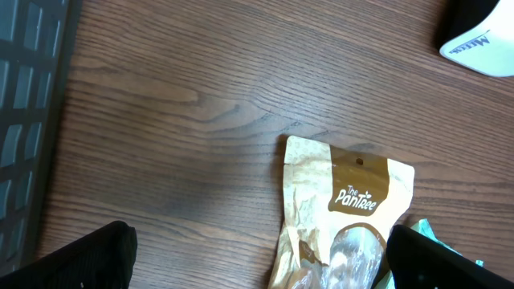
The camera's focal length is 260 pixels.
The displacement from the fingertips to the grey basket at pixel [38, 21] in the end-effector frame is 13.4 cm left, 7.1 cm up and 10.5 cm forward.
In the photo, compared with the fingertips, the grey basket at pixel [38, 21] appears higher.
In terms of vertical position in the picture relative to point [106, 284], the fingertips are further up.
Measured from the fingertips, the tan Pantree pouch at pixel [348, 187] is 16.2 cm away.
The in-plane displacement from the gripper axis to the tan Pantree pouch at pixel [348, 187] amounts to 8.2 cm right and 6.5 cm down.
